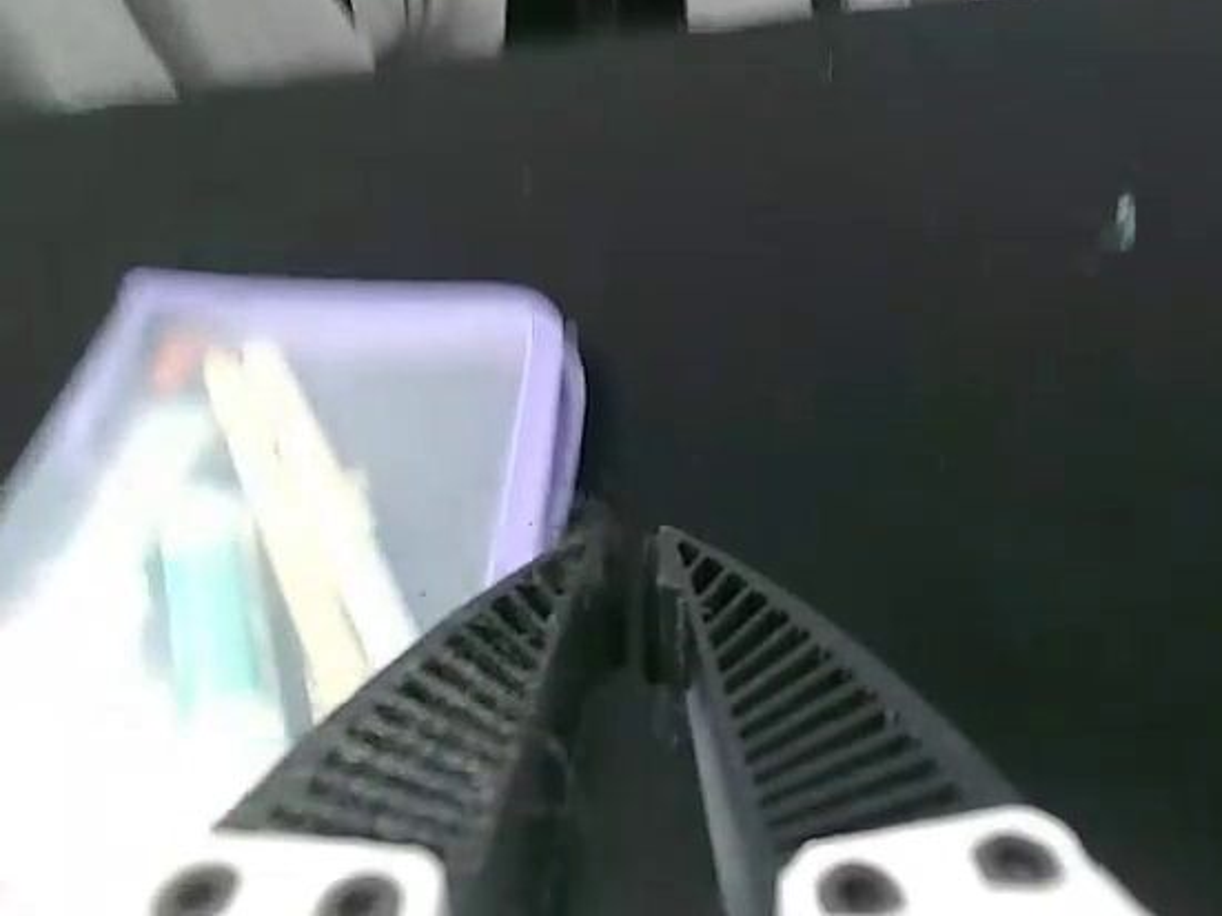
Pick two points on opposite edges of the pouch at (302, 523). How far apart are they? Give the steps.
Physical span ≈ 2.5 cm
Edges: (260, 537), (366, 503)
Span in pixels = sqrt((366 - 260)^2 + (537 - 503)^2) = 111 px
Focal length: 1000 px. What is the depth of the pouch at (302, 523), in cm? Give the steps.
Distance from the camera = focal length * physical span / span in pixels = 1000 * 2.5 / 111 = 22.5 cm
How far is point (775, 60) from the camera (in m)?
0.339
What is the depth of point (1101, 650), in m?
0.200
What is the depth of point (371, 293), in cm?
28.5
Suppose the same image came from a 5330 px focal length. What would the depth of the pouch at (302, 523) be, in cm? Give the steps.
Distance from the camera = focal length * physical span / span in pixels = 5330 * 2.5 / 111 = 120.0 cm
